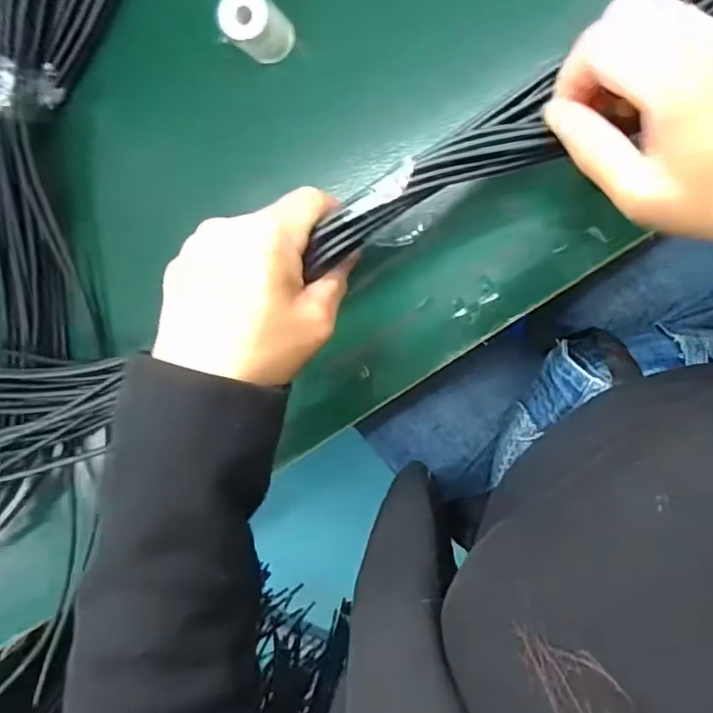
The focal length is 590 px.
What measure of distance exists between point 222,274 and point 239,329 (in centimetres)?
3.0

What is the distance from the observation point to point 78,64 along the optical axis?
0.40 metres

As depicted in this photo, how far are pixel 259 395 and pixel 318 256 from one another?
0.07m

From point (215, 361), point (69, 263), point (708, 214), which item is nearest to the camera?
point (708, 214)

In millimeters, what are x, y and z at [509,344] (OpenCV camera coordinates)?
(138, -13, 499)

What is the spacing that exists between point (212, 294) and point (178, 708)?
0.603ft

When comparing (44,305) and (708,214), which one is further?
(44,305)

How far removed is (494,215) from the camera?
354 mm

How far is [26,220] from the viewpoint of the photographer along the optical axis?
411 millimetres

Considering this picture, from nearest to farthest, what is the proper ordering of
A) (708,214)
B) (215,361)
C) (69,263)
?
(708,214) → (215,361) → (69,263)

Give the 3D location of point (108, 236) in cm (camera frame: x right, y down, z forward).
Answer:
(-16.6, -8.6, 44.0)

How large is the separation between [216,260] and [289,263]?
0.105ft

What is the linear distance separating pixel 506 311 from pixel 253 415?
179 millimetres

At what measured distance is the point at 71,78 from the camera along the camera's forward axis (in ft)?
1.31

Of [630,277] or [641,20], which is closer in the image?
[641,20]

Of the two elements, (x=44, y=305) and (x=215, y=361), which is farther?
(x=44, y=305)

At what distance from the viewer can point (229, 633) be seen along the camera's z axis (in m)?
0.29

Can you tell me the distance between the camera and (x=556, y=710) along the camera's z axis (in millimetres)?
172

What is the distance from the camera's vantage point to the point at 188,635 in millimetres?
278

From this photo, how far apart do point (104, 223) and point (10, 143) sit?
0.07 meters

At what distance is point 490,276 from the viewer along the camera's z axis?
36.2 cm

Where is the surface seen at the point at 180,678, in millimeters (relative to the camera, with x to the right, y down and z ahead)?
(-73, 140, 282)

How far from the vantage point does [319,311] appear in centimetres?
27.8
